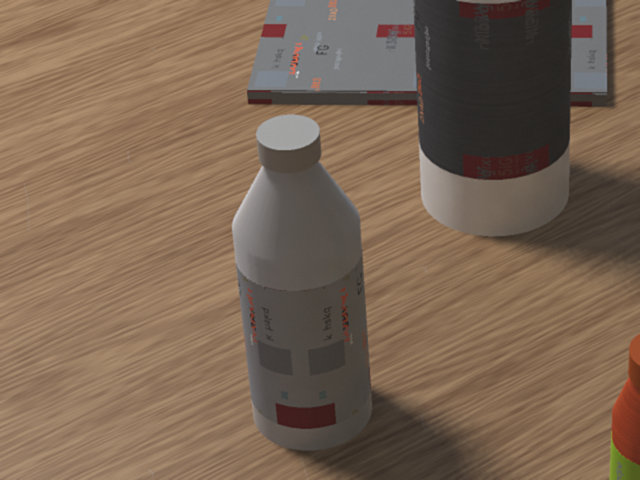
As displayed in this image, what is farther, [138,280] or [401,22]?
[401,22]

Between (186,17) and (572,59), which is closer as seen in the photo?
(572,59)

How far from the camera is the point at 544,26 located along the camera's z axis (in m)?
1.058

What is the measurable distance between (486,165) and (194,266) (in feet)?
0.583

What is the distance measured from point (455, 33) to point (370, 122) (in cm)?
18.7

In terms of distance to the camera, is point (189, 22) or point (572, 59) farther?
point (189, 22)

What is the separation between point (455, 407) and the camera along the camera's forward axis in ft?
3.338

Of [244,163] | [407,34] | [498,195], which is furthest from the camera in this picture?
[407,34]

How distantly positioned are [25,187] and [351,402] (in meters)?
0.312

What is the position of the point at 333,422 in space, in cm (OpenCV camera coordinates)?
(0.7, 9.2, 99.0)

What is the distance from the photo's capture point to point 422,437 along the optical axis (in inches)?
39.41

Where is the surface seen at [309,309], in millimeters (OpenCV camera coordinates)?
(-5, 34, 943)

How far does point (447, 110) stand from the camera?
109.3 centimetres

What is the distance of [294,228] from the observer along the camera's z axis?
0.923 m

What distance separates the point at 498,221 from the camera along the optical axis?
1.127 meters

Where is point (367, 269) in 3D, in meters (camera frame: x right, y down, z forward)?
(0.027, 0.017, 1.116)

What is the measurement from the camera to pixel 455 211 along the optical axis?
1.132 metres

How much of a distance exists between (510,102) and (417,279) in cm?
11.3

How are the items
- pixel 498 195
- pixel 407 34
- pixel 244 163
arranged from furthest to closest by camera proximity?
1. pixel 407 34
2. pixel 244 163
3. pixel 498 195

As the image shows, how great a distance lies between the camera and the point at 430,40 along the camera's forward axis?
107.5 centimetres

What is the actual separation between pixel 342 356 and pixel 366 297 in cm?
13.0

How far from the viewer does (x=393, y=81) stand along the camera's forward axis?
1254mm

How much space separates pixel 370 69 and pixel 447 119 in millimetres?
180
